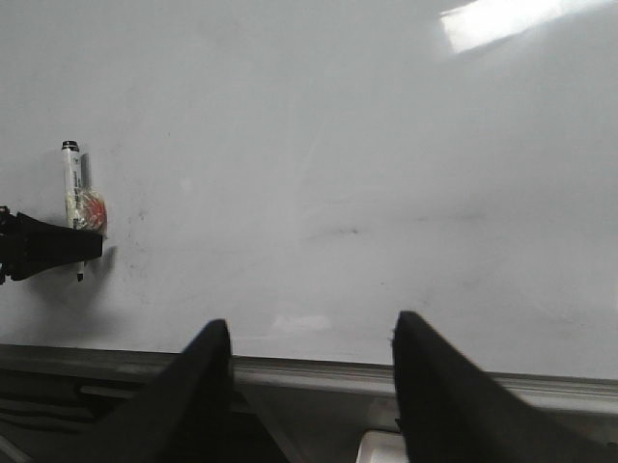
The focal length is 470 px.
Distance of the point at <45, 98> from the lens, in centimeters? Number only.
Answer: 52
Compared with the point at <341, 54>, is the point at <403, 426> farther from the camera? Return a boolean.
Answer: false
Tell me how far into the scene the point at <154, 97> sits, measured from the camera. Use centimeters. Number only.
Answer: 44
